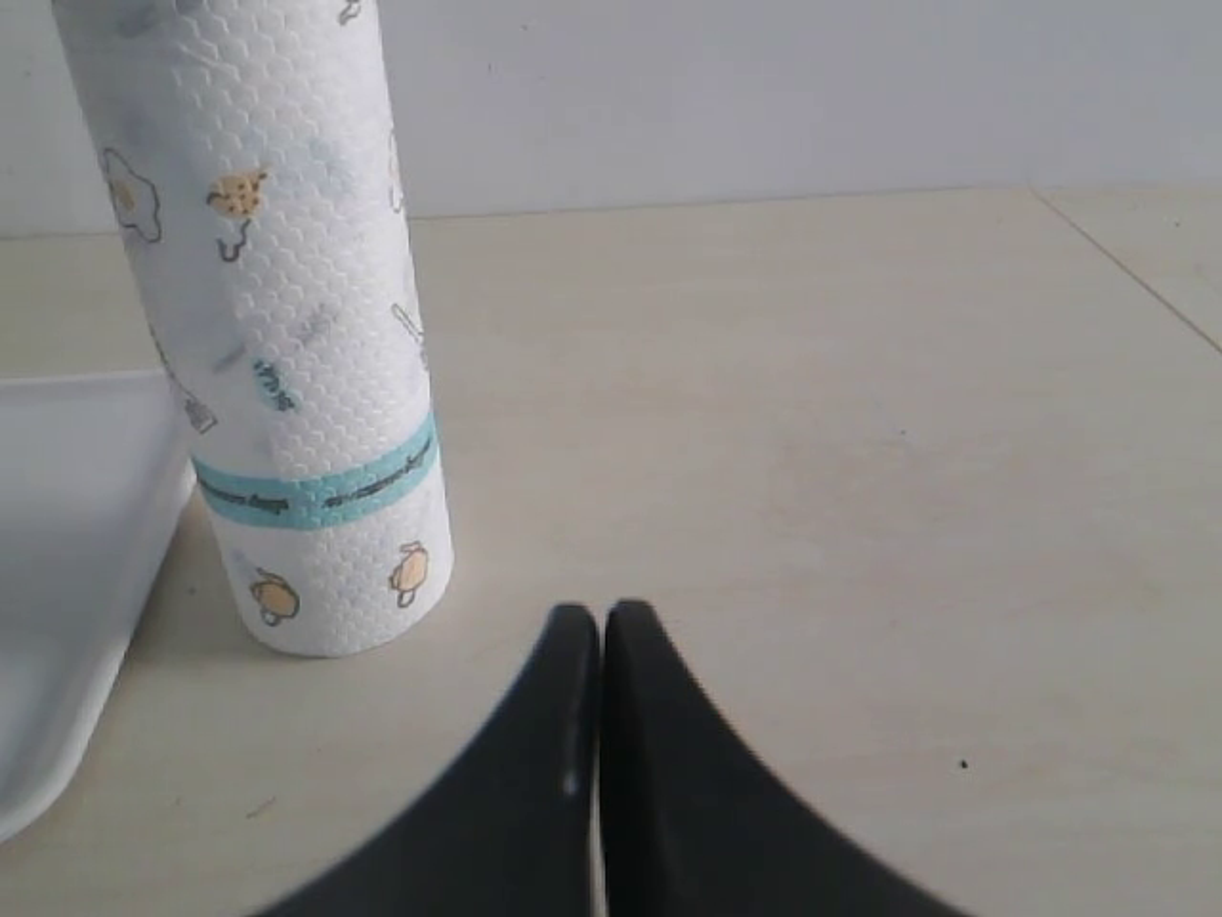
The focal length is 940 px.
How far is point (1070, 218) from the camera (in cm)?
64.5
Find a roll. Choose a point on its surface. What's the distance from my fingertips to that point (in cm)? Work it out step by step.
Where the fingertips would meet: pixel (604, 668), depth ~ 12.0 cm
Roll: pixel (287, 344), depth ~ 27.2 cm
Forward = object depth - fingertip depth = 27.2 - 12.0 = 15.2 cm
Right of the fingertips ~ -9.2 cm
Down from the fingertips ~ -5.3 cm
Total distance = sqrt(forward**2 + right**2 + down**2) = sqrt(15.2**2 + (-9.2)**2 + (-5.3)**2) = 18.5 cm
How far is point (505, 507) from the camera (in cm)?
41.0
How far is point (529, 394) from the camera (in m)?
0.485
